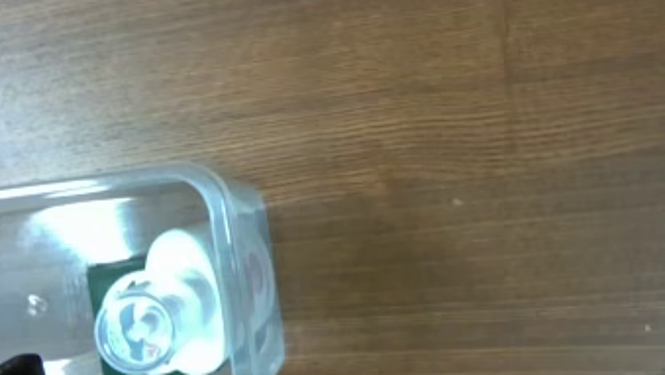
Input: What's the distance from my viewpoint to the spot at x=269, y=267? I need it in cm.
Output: roughly 36.3 cm
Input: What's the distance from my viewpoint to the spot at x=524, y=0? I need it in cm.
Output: roughly 33.2 cm
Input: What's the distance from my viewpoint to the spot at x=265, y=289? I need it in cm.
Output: roughly 36.0 cm
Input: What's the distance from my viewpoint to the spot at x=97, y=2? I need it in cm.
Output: roughly 37.4 cm
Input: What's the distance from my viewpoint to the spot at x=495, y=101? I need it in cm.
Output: roughly 33.7 cm
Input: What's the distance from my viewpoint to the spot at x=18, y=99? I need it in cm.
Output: roughly 38.5 cm
